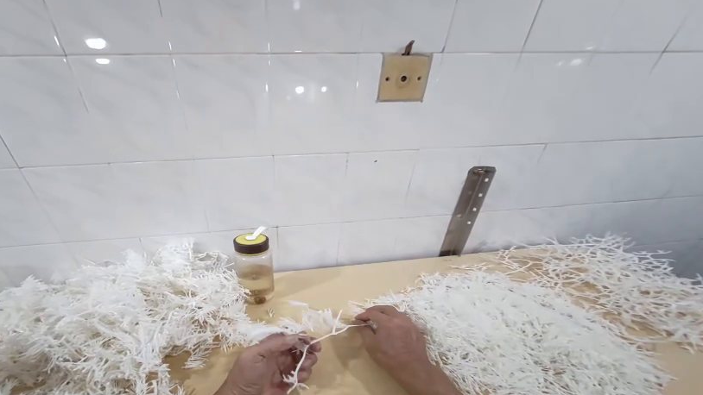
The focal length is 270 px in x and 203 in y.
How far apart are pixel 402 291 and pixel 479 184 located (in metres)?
0.367

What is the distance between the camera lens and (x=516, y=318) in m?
0.514

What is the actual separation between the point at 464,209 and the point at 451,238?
10.8 centimetres

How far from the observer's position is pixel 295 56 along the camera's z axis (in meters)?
0.492

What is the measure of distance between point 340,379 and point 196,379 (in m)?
0.211

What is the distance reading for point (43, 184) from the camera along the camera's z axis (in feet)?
1.238

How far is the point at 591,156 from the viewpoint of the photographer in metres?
0.864

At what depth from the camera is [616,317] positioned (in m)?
0.614

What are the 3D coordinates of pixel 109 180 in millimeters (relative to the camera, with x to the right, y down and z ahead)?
(-436, -53, 421)

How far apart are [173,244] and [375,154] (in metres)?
0.484

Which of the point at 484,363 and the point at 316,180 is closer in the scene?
the point at 484,363

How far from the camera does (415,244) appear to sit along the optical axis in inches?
30.59

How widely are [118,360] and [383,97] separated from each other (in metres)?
0.691

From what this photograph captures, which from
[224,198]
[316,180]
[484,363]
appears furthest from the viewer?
[316,180]

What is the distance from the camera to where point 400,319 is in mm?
396

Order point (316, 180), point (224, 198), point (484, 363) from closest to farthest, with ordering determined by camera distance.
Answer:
point (484, 363)
point (224, 198)
point (316, 180)

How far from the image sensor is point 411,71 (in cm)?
57.7

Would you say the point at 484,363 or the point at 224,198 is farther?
the point at 224,198

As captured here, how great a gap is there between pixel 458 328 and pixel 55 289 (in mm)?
777

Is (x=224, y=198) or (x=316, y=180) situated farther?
(x=316, y=180)

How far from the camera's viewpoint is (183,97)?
437 millimetres

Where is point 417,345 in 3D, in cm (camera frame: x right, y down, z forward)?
(9.1, 26.7, 36.9)

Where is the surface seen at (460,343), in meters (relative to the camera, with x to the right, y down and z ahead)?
(0.163, 0.293, 0.426)
